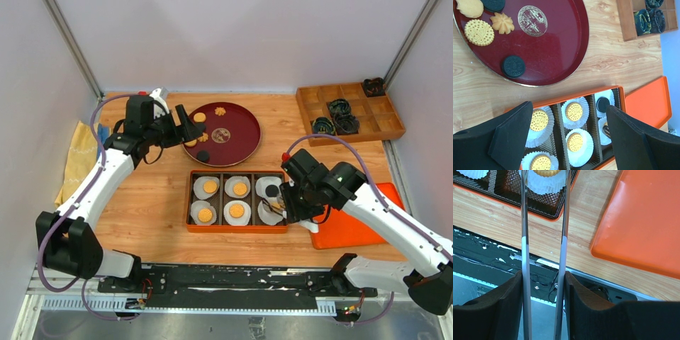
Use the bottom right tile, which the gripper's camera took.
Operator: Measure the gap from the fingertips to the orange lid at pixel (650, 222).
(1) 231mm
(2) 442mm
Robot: 1
